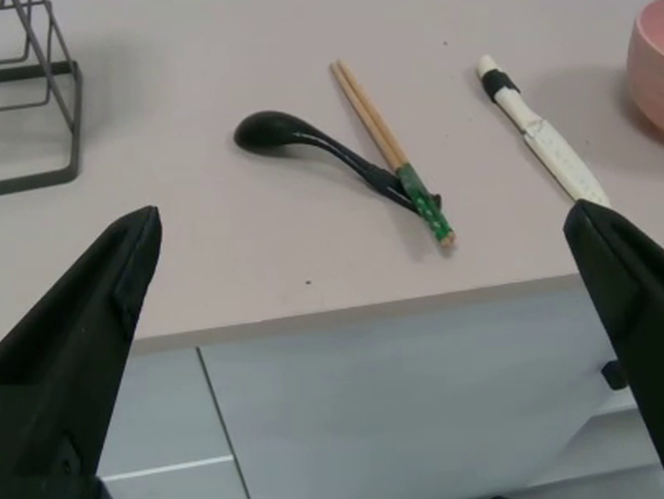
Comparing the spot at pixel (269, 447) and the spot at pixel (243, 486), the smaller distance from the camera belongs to the spot at pixel (269, 447).
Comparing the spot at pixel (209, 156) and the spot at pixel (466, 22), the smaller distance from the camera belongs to the spot at pixel (209, 156).
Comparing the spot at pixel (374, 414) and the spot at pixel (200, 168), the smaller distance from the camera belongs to the spot at pixel (200, 168).
